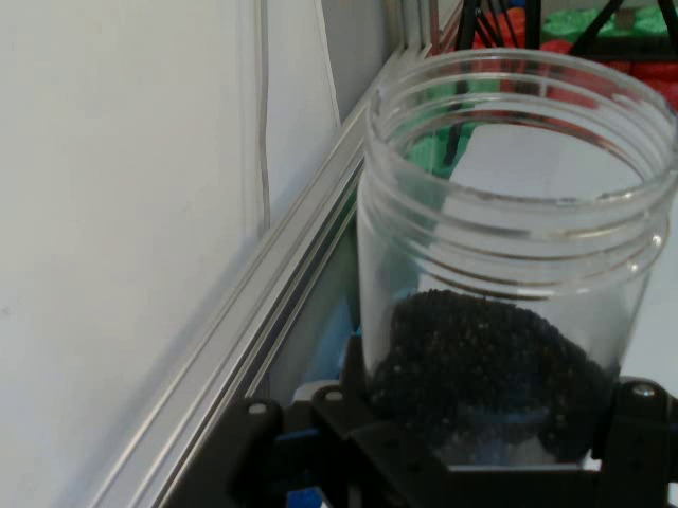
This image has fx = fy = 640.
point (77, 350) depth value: 51.3 centimeters
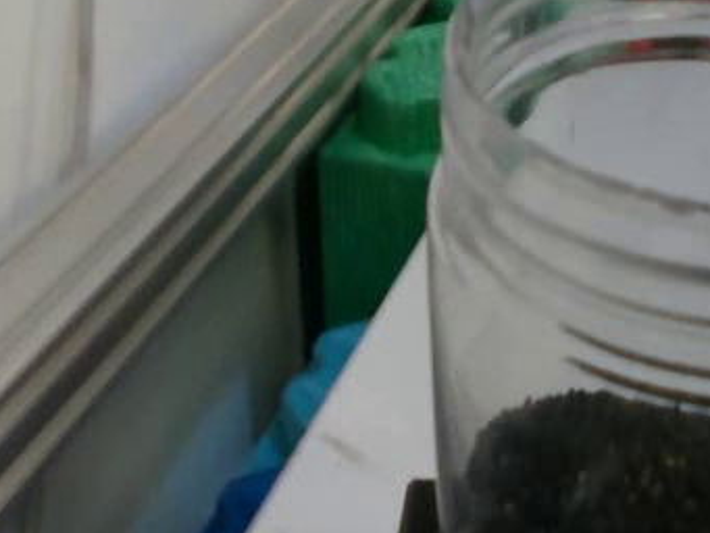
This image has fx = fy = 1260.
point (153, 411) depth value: 81.5 centimeters
